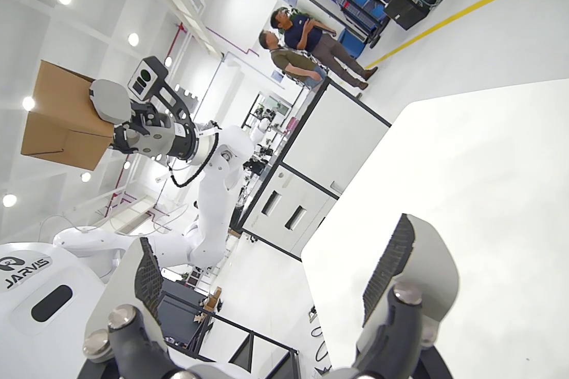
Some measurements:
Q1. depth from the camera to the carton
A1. Along the camera's viewing axis, the carton is 26.5 cm out.

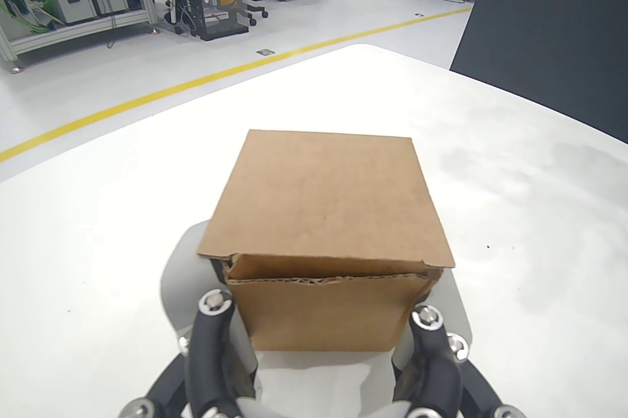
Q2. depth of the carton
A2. Along the camera's viewing axis, the carton is 10.5 cm out.

